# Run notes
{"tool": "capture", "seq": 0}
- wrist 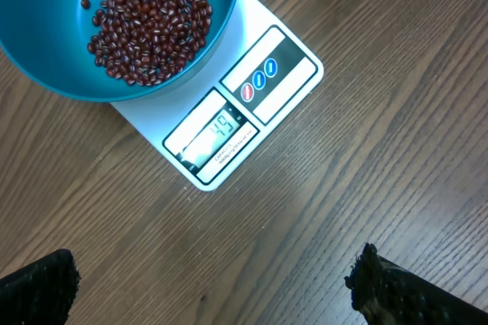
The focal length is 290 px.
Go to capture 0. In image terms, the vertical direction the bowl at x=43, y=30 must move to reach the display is down.
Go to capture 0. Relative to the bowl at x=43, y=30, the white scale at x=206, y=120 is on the right in the image.
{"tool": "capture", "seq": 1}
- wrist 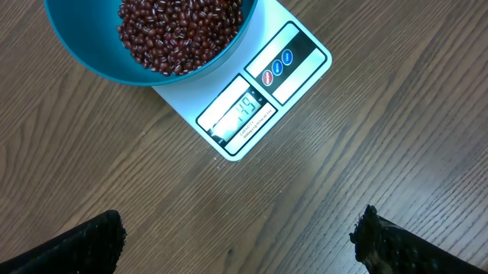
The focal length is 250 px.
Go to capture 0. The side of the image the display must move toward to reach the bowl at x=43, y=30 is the left.
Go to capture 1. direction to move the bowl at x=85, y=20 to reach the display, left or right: right
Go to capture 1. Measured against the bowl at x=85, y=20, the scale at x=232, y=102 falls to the right in the image.
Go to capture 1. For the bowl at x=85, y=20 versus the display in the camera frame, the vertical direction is up.
